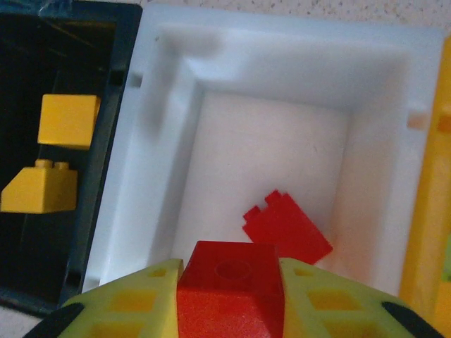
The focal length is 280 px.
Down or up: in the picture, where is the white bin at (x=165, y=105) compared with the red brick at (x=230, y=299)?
up

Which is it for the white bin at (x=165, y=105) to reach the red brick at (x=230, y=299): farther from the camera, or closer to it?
closer

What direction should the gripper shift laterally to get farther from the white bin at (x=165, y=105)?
right

